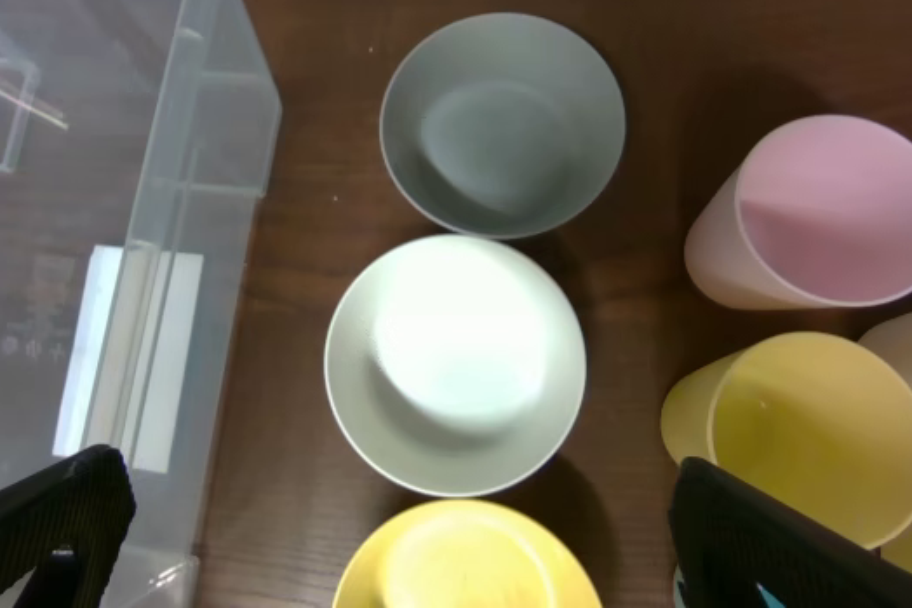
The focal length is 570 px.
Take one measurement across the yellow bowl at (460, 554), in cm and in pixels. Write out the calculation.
Real size ≈ 9.3 cm
Opposite edges: (357, 553), (570, 553)
Apparent size = 570 - 357 = 213 px
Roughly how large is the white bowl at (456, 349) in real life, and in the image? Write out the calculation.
Real size ≈ 11.8 cm
Opposite edges: (456, 236), (456, 495)
Apparent size = 495 - 236 = 259 px
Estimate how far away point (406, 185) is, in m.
0.29
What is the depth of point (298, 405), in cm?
31.0
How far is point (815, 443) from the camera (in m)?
0.25
